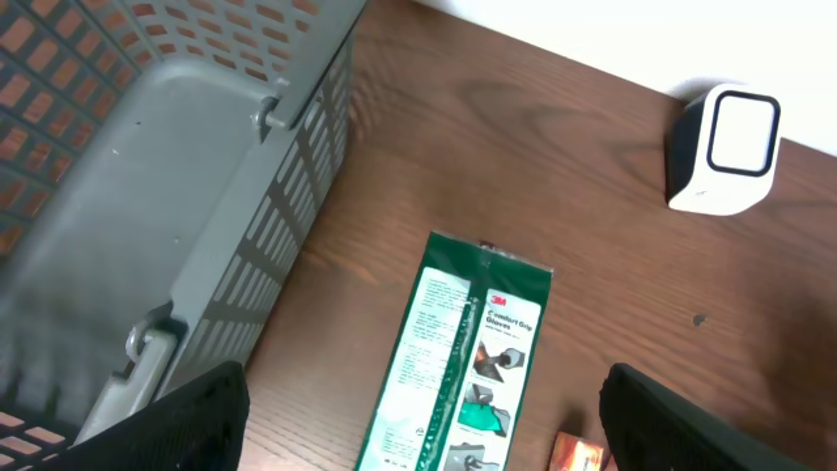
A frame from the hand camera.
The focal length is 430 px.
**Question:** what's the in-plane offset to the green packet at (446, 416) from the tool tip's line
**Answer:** right: 0.024 metres / down: 0.260 metres

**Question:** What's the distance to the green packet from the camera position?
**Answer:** about 0.403 metres

